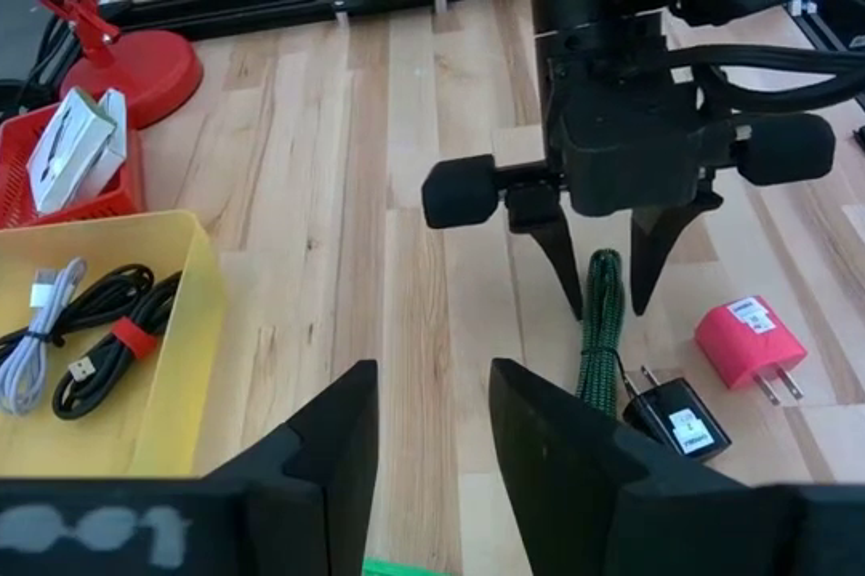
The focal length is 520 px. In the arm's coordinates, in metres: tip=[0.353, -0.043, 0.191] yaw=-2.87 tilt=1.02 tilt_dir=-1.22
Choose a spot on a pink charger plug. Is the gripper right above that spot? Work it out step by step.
Pink charger plug: at (752, 349)
Going straight down, the gripper lands at: (463, 566)
Offset right in the picture ≈ 0.159 m
Offset up in the picture ≈ 0.091 m
Picture right, in the arm's axes = (cos(yaw), sin(yaw)) = (cos(-2.87), sin(-2.87)) = (-0.963, -0.268)
Picture up, in the arm's axes = (-sin(yaw), cos(yaw)) = (0.268, -0.963)
Move = offset right × picture right + offset up × picture up = 0.159 × (-0.963, -0.268) + 0.091 × (0.268, -0.963) = (-0.129, -0.130) m
New position = tip + move = (0.353, -0.043) + (-0.129, -0.130) = (0.224, -0.173) m
Length of the move = √((-0.129)² + (-0.130)²) = 0.183 m
Lined up (within 0.02 m)? 0.183 ≥ 0.02, so no
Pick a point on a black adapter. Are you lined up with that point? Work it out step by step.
Black adapter: at (667, 413)
Going straight down, the gripper lands at: (463, 566)
Offset right in the picture ≈ 0.108 m
Offset up in the picture ≈ 0.059 m
Picture right, in the arm's axes = (cos(yaw), sin(yaw)) = (cos(-2.87), sin(-2.87)) = (-0.963, -0.268)
Picture up, in the arm's axes = (-sin(yaw), cos(yaw)) = (0.268, -0.963)
Move = offset right × picture right + offset up × picture up = 0.108 × (-0.963, -0.268) + 0.059 × (0.268, -0.963) = (-0.088, -0.086) m
New position = tip + move = (0.353, -0.043) + (-0.088, -0.086) = (0.265, -0.129) m
Length of the move = √((-0.088)² + (-0.086)²) = 0.123 m
Lined up (within 0.02 m)? 0.123 ≥ 0.02, so no
